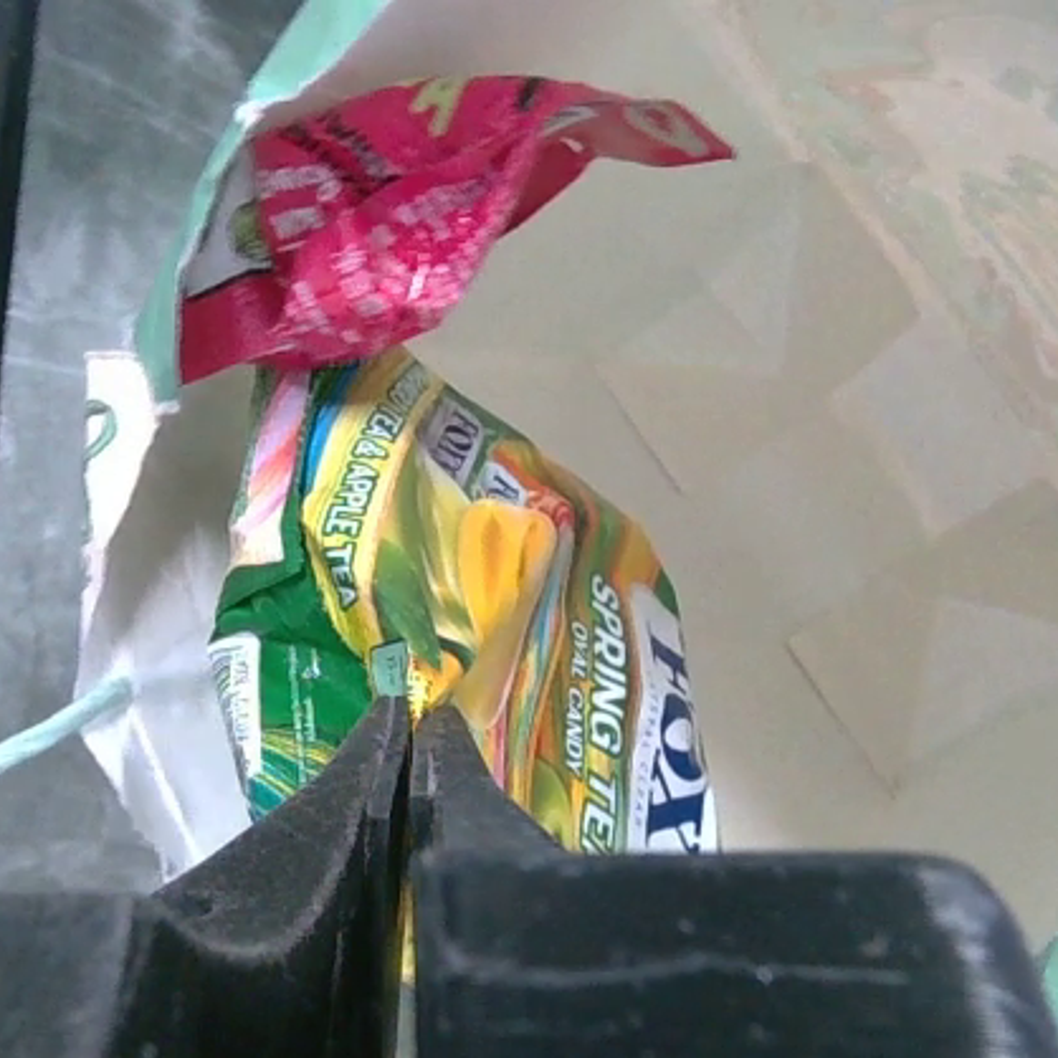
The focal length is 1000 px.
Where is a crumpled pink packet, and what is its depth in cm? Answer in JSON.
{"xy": [388, 216], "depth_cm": 15.7}
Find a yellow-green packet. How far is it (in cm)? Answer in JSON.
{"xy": [502, 636], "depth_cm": 17.5}
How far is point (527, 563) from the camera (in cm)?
18.5
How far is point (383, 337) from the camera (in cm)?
16.3
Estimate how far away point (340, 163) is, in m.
0.15
